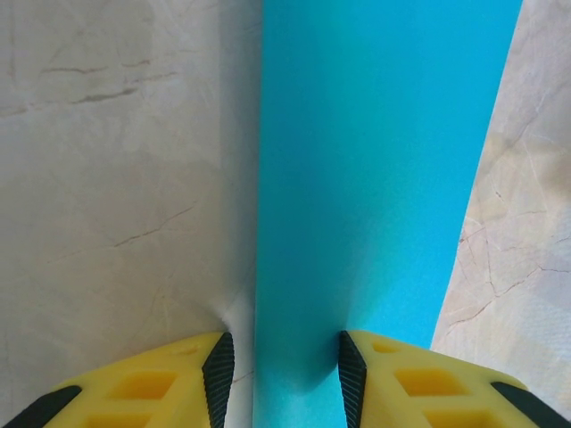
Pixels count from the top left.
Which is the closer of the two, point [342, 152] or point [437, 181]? point [342, 152]
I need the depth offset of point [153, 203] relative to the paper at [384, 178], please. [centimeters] -2.4
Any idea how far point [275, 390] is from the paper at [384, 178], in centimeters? 6.8
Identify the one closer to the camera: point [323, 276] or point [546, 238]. point [323, 276]
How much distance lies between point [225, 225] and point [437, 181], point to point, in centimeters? 6.7
